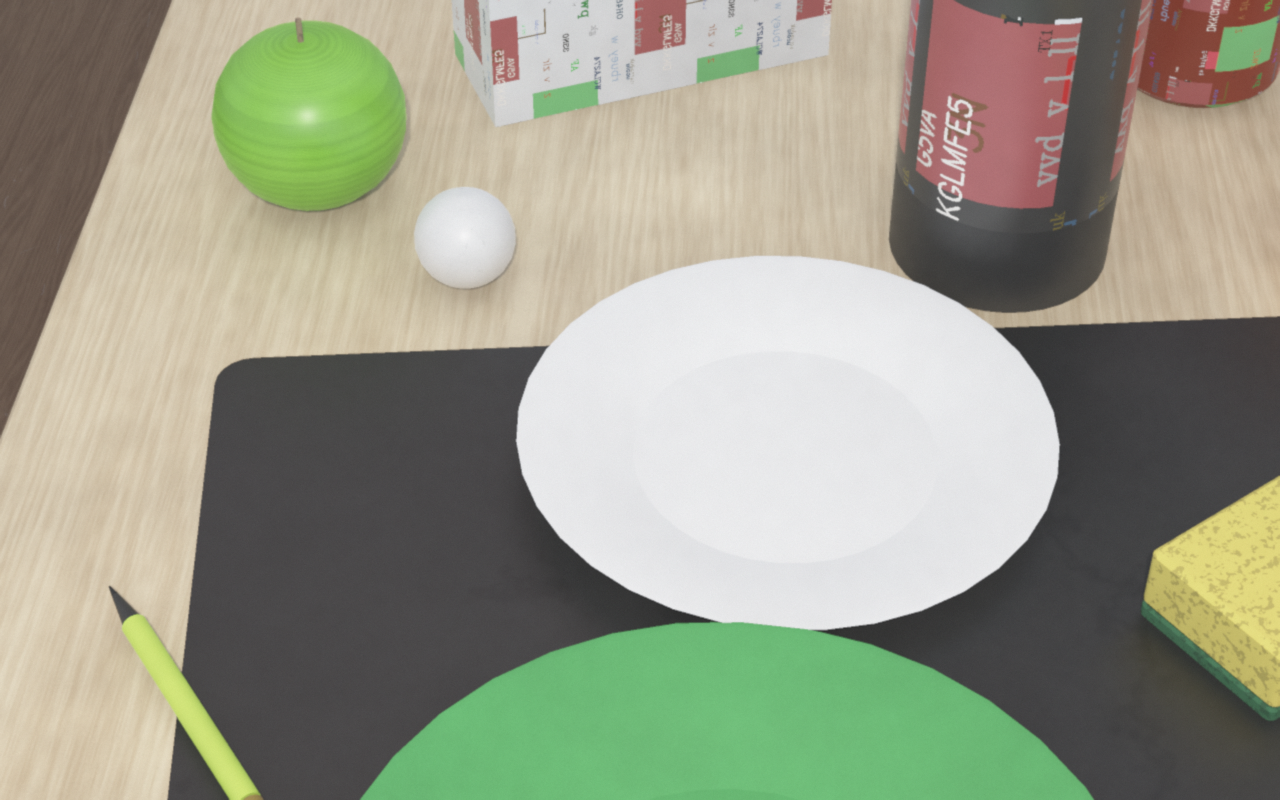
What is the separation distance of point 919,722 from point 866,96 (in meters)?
0.368

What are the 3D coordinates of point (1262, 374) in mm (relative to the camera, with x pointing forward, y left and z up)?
(857, -236, 10)

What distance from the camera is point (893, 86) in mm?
998

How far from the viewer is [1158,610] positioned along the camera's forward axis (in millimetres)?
757

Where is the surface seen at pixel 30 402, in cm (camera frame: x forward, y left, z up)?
(84.7, 22.9, -0.1)

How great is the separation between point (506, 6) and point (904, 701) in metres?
0.368

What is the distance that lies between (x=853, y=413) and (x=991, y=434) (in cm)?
5.2

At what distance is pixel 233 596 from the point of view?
30.45 inches

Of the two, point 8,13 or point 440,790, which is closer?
point 440,790

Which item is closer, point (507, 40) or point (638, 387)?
point (638, 387)

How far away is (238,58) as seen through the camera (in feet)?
2.951

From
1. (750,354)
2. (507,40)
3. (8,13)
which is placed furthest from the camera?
(8,13)

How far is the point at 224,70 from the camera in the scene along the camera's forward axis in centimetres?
90.4

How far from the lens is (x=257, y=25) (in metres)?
1.034

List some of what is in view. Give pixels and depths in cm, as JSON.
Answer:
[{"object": "ball", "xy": [464, 237], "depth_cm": 86.8}]

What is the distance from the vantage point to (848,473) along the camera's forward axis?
0.812 meters

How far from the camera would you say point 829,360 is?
0.856 m

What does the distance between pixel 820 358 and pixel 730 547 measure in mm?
105
